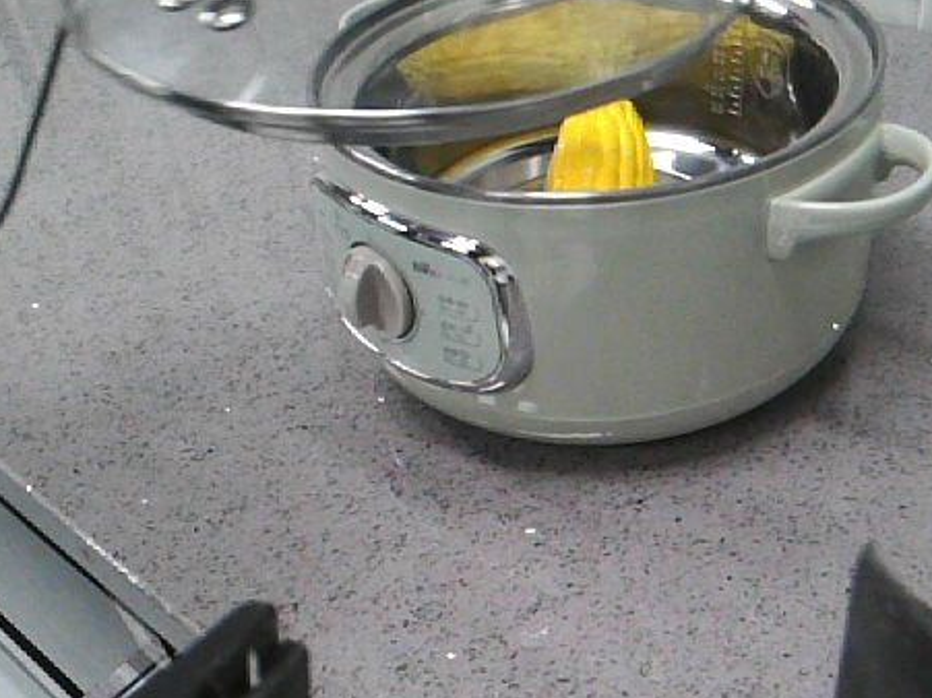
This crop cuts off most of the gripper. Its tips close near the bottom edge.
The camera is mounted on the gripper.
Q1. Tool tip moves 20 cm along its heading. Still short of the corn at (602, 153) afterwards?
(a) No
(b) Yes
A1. b

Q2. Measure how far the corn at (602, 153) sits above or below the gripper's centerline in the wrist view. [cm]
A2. up: 0.9 cm

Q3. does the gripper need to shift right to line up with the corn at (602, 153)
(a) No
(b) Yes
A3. b

